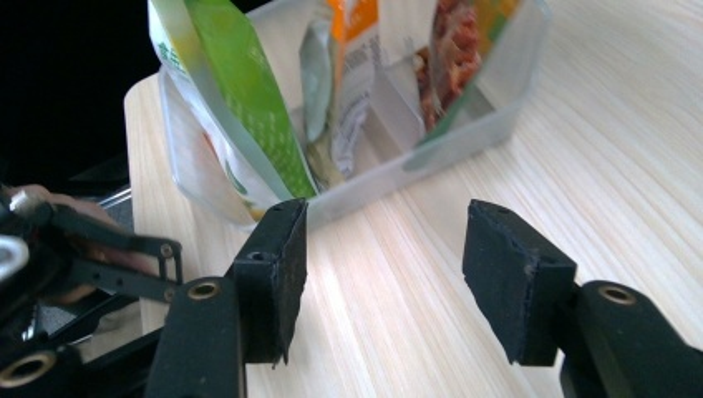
- What distance separates the spot at pixel 55,62 from the camera?
- 0.802 m.
- Quick one: depth of the wooden table @ 629,166?
- 0.244 m.
- Report the depth value at the spot at pixel 176,158.
- 0.219 m.
- between the spot at pixel 594,20 and the spot at pixel 430,382 which is further from camera
- The spot at pixel 594,20.
